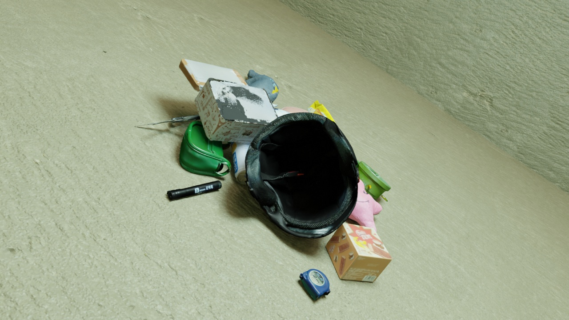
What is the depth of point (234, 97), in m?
0.96
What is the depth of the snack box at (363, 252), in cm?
88.6
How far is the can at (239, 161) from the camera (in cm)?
99.6
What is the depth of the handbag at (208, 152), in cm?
95.5
